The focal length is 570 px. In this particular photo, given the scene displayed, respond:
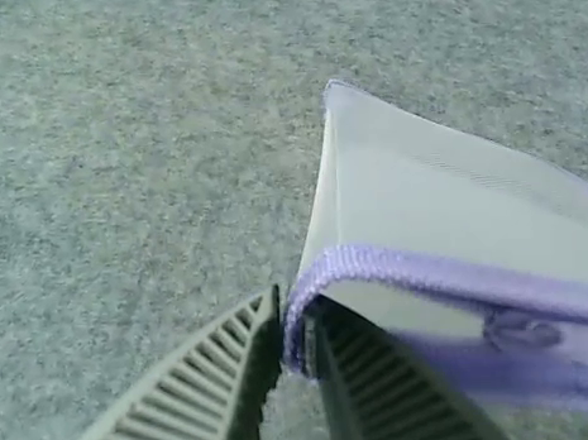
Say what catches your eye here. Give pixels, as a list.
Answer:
- pouch (468, 211)

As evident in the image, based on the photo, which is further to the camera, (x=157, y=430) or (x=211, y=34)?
(x=211, y=34)

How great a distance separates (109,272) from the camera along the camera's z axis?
0.222 metres

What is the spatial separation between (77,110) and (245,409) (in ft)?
0.618

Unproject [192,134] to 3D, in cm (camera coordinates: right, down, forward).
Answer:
(-4.4, -3.7, 25.0)

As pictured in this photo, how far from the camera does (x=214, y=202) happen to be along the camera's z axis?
239 mm

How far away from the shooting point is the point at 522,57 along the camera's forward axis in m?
0.293

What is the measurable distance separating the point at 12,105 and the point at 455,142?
0.193 m

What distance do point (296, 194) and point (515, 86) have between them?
0.426ft

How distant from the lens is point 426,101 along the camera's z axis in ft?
0.898

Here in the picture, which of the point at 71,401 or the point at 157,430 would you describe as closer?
the point at 157,430

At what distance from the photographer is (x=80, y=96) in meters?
0.250

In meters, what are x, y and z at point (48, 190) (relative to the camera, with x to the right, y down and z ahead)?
(-0.096, -0.012, 0.231)

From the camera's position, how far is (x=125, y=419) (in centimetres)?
9.1

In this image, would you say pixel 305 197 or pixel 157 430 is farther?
pixel 305 197

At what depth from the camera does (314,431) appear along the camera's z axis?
0.213 metres

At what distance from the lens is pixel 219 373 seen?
0.330ft

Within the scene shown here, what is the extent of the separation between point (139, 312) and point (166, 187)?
5.2 centimetres
